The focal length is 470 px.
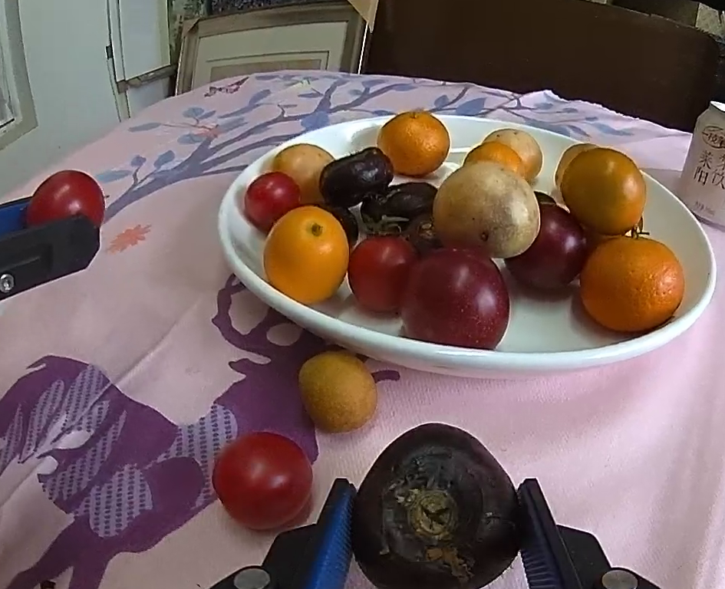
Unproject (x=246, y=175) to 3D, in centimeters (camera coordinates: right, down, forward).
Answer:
(-6.7, -6.9, 26.1)

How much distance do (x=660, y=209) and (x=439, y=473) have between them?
0.232m

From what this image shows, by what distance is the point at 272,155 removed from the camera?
28.2 centimetres

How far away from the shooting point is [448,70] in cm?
107.2

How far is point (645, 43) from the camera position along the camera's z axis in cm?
81.8

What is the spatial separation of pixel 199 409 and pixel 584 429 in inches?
5.81

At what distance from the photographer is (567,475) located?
14.1 centimetres

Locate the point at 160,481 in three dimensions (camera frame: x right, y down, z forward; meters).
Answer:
(-0.075, 0.063, 0.150)

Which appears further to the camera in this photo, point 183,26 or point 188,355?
point 183,26

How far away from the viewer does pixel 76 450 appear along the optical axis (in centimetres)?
16.3

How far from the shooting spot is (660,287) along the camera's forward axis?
0.519 ft

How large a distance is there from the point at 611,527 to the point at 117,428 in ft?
0.620

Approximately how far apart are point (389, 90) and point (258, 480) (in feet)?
1.592

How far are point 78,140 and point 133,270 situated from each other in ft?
4.180

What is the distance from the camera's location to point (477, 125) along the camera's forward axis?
0.332 metres

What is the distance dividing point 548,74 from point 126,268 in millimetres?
1034

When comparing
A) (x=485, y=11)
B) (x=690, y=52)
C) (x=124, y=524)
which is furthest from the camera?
(x=485, y=11)

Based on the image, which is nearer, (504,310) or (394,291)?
(504,310)

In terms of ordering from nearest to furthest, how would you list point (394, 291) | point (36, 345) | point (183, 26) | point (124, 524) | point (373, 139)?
point (124, 524) → point (394, 291) → point (36, 345) → point (373, 139) → point (183, 26)

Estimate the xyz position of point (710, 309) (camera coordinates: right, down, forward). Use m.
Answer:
(0.186, 0.001, 0.206)

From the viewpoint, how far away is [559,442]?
152 mm

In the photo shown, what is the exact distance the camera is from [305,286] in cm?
17.8

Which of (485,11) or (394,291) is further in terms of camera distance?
(485,11)
